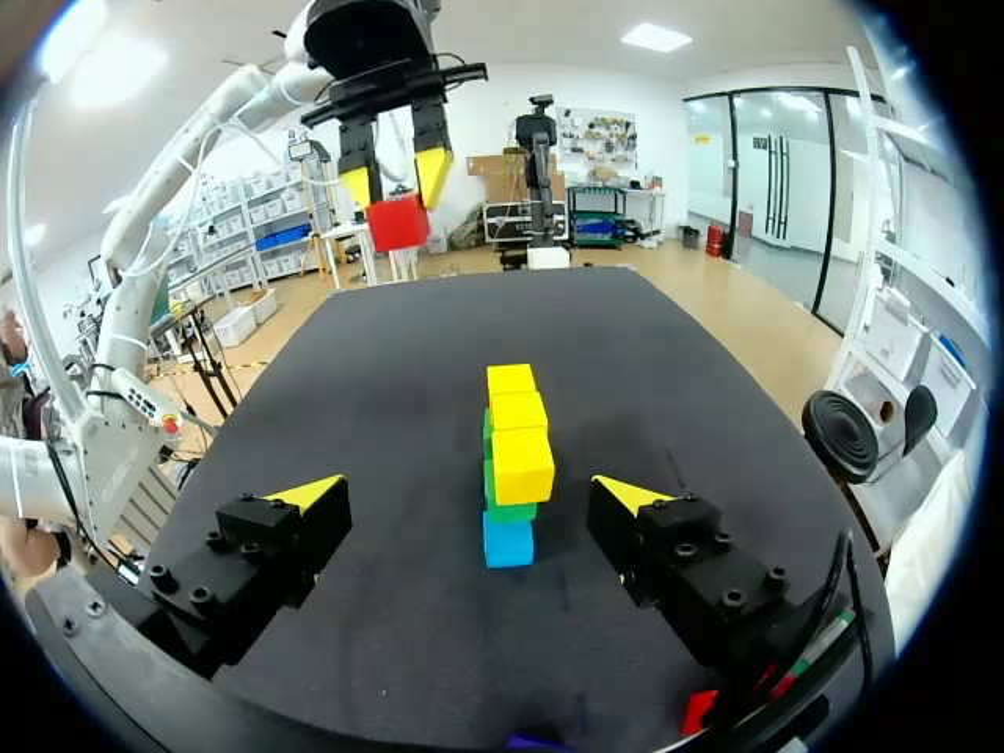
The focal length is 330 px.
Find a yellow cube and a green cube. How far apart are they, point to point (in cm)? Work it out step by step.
Yellow cube: pixel (521, 451), depth ~ 16.6 cm
Green cube: pixel (510, 513), depth ~ 18.6 cm
Difference in the image plane ~ 4.6 cm
Depth difference = 18.6 - 16.6 = 2.0 cm
Straight-line distance = sqrt(difference in the image plane**2 + depth difference**2) = sqrt(4.6**2 + 2.0**2) = 5.0 cm
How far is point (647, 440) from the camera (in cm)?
27.0
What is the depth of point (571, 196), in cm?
356.8
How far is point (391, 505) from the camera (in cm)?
23.9
